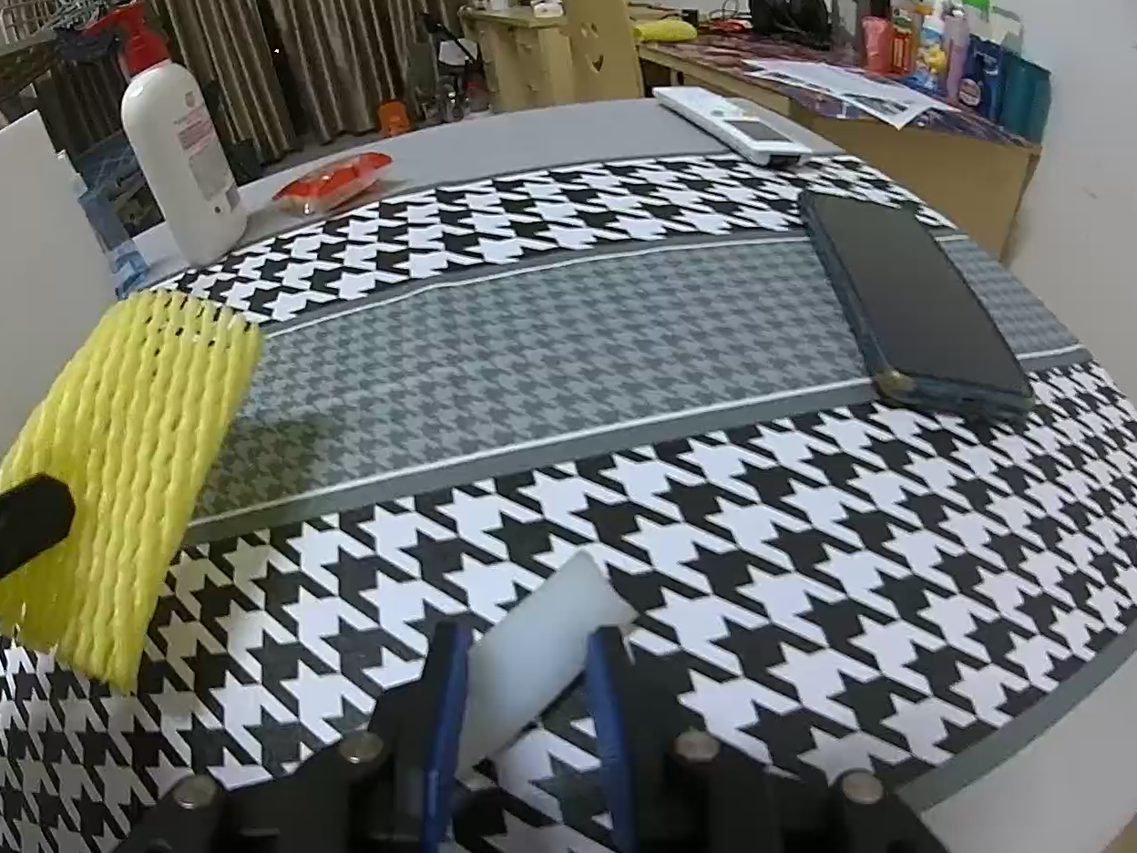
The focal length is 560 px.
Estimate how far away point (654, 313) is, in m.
0.21
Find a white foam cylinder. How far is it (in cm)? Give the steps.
Pixel: (529, 657)
Opposite edges: (490, 628), (556, 697)
Span in pixels = √((556 − 490)² + (697 − 628)²) = 95 px
Real span ≈ 2.2 cm
Depth = focal length × real span / span in pixels = 560 × 2.2 / 95 = 13.0 cm
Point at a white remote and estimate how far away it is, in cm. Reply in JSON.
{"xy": [737, 122], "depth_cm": 31.0}
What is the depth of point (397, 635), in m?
0.14
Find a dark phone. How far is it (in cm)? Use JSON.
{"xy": [929, 340], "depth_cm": 16.5}
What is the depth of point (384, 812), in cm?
7.0
